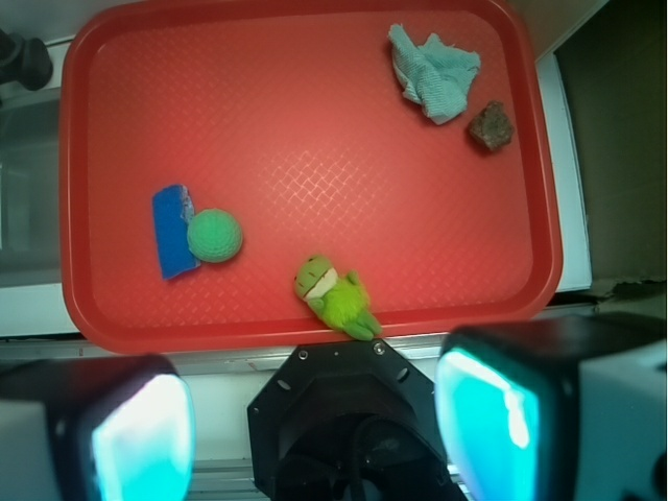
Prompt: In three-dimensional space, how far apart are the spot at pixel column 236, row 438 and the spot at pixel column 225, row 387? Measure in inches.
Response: In the real scene, the spot at pixel column 236, row 438 and the spot at pixel column 225, row 387 are separated by 1.7 in, point to point.

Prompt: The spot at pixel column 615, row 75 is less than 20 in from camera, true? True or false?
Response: true

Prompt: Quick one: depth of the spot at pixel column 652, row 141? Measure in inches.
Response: From the look of it, the spot at pixel column 652, row 141 is 8.6 in from the camera.

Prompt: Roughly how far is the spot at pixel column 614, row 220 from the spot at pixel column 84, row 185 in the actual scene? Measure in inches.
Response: The distance from the spot at pixel column 614, row 220 to the spot at pixel column 84, row 185 is 17.6 in.

